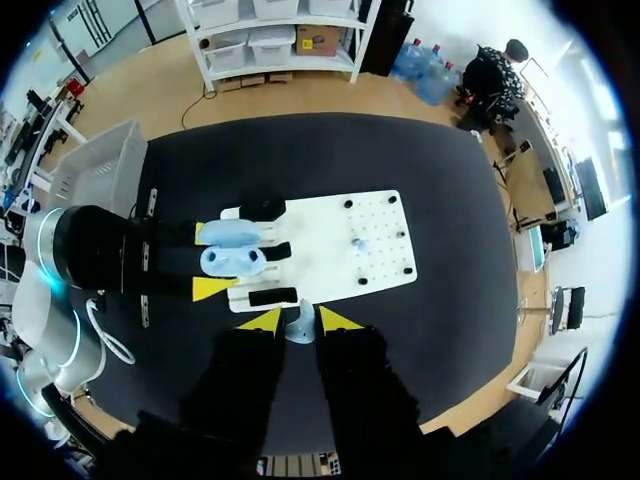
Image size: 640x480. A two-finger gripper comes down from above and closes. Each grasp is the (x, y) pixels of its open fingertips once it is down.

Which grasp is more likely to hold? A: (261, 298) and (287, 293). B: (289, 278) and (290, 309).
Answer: B

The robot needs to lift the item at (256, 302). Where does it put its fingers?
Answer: [[271, 281], [276, 310]]

